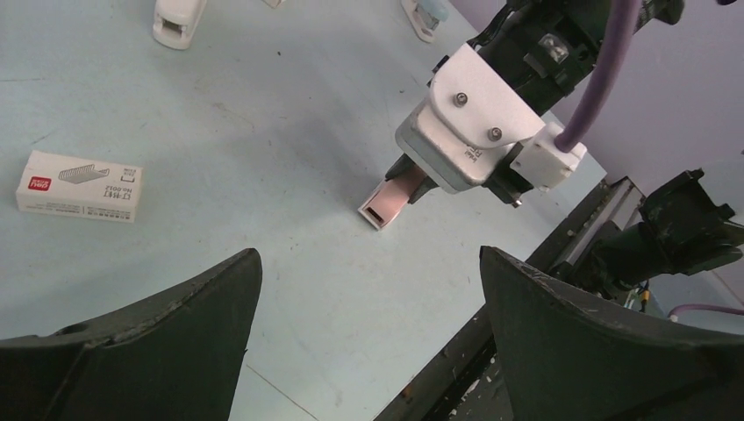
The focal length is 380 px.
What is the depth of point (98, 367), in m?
0.06
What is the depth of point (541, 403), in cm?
9.7
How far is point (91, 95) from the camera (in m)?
0.26
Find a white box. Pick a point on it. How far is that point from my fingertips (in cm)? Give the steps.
Where the fingertips would meet: pixel (370, 257), depth ~ 14.9 cm
White box: pixel (70, 186), depth ~ 21.0 cm
Ahead = object depth - fingertip depth = 21.0 - 14.9 = 6.1 cm
Right of the fingertips ~ -16.9 cm
Down from the fingertips ~ -3.2 cm
Distance = sqrt(ahead**2 + right**2 + down**2) = sqrt(6.1**2 + (-16.9)**2 + (-3.2)**2) = 18.2 cm
